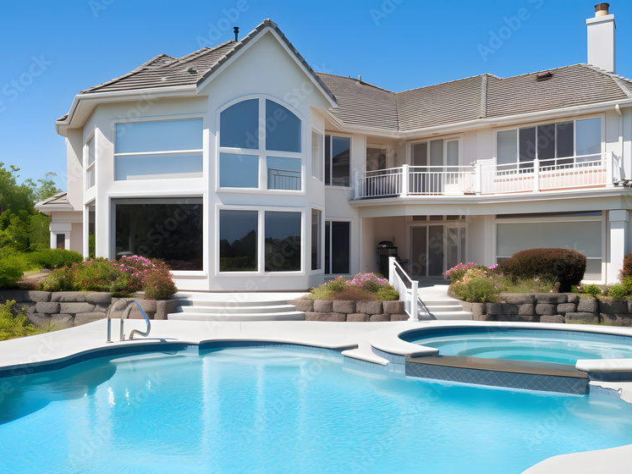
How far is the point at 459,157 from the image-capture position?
64.1ft

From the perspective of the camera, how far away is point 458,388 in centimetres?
768

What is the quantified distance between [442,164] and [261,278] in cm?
964

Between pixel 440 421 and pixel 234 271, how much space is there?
9.25 meters

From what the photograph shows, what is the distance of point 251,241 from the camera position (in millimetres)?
14802

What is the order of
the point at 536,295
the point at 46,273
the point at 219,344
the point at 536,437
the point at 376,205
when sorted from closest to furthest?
the point at 536,437 < the point at 219,344 < the point at 536,295 < the point at 46,273 < the point at 376,205

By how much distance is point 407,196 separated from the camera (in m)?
17.9

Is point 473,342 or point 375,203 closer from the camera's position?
point 473,342

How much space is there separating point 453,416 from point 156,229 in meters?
10.8

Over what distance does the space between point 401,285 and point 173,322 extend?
600 cm

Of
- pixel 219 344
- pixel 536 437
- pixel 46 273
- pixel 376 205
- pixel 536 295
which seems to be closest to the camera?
pixel 536 437

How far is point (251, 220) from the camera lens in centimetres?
1483

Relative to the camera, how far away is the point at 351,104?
2101 cm

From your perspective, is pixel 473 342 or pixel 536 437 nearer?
pixel 536 437

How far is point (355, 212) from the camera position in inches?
762

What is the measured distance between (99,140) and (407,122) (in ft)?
39.7

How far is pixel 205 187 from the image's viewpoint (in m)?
14.3

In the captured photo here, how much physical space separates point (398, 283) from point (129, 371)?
24.9 ft

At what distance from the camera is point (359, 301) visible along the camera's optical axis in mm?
13064

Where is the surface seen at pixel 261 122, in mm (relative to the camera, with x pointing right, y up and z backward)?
(-1637, 3428, -14973)

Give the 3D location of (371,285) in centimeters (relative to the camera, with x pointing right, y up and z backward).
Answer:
(156, -135, -1383)

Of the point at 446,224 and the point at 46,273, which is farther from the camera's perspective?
the point at 446,224

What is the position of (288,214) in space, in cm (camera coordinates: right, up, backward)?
(-85, 69, -1531)
